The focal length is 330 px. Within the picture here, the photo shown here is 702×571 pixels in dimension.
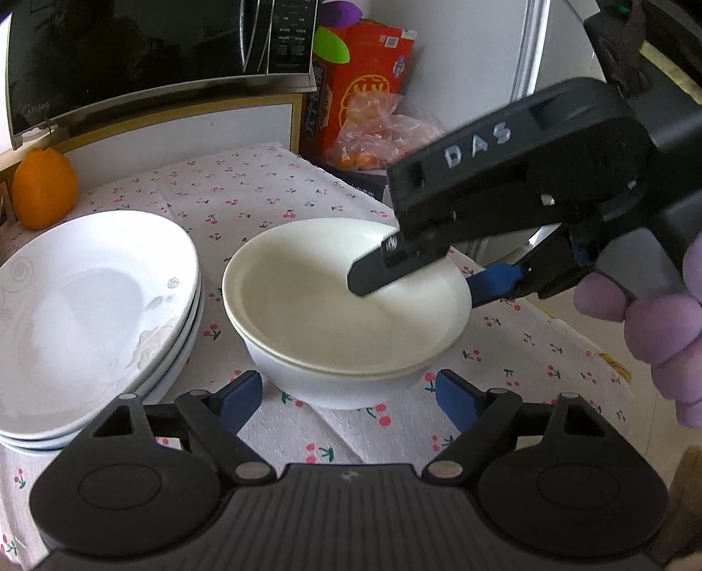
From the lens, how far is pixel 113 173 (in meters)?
0.350

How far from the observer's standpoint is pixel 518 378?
179 millimetres

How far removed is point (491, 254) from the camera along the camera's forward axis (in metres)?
0.812

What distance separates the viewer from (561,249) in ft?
0.435

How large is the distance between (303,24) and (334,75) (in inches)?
8.24

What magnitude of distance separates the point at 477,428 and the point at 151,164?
0.505 meters

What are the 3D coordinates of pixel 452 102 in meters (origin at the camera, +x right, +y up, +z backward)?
(0.249, 0.468, -0.656)

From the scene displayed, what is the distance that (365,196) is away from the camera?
347mm

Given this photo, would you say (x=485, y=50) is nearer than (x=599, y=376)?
No

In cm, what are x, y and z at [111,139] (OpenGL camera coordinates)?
(-33.0, 21.9, -32.2)

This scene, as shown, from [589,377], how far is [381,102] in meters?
0.653

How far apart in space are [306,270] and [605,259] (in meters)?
0.139

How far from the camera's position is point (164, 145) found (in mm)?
385

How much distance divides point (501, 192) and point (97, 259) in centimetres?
24.1

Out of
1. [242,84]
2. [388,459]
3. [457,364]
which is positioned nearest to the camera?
[388,459]

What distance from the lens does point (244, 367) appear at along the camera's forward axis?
16.8 cm

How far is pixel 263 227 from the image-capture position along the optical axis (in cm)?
28.3

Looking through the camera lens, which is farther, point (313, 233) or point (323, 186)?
point (323, 186)

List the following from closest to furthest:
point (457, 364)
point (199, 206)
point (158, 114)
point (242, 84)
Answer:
point (457, 364)
point (199, 206)
point (158, 114)
point (242, 84)

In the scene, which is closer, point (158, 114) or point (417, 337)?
point (417, 337)

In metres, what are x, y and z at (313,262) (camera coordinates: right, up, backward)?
(-0.019, 0.018, -0.171)

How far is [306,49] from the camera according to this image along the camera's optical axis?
1.281ft

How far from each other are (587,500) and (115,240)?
26.6 centimetres
